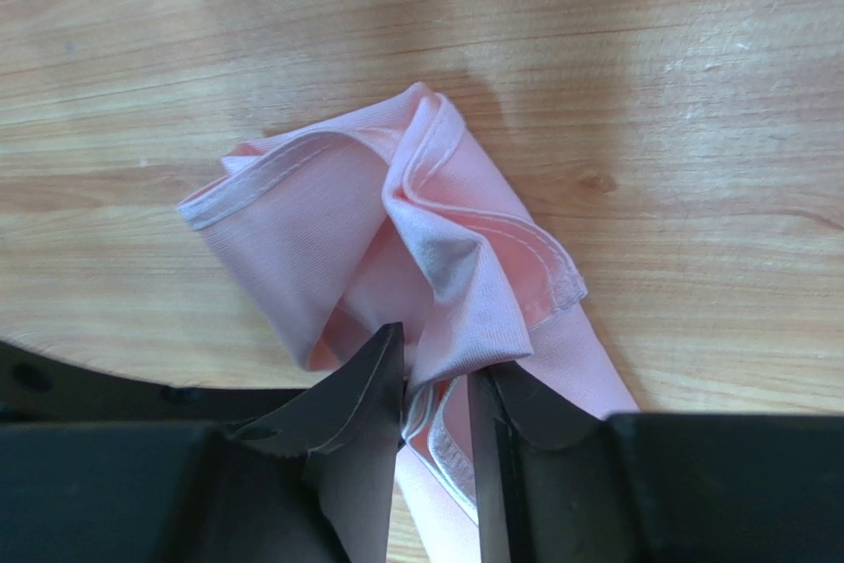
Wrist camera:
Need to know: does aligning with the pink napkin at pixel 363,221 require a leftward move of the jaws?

yep

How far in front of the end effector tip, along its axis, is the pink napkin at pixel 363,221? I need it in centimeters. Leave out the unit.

1.9

